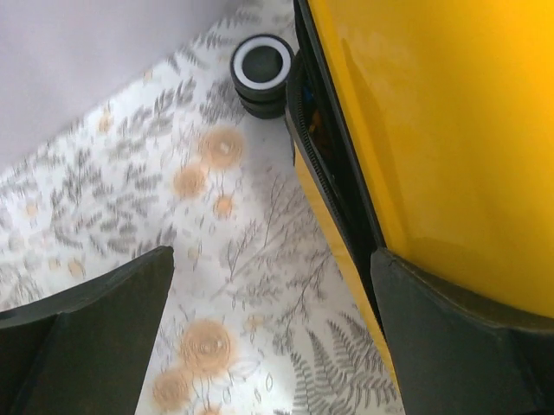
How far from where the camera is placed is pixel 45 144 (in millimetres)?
302

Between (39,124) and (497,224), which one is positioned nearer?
(497,224)

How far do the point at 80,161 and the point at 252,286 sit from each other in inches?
7.51

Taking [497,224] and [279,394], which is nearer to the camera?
[497,224]

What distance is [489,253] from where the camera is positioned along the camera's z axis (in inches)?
3.80

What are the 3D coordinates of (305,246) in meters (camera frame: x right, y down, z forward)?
(0.022, 0.030, 0.290)

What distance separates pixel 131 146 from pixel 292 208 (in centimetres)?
15.7

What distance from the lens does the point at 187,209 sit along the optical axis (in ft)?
0.964

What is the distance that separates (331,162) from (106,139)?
0.237m

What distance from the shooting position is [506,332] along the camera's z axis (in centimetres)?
6.2

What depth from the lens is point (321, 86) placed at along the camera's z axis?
0.152 m

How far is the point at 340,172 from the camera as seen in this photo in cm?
15.7

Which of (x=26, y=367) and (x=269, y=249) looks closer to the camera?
(x=26, y=367)

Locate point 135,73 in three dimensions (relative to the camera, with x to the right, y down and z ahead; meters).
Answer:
(-0.135, -0.131, 0.313)

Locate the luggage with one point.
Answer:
(450, 130)

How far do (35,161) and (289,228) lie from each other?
0.236 meters

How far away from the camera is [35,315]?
76 millimetres

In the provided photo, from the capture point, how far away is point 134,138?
1.004 feet
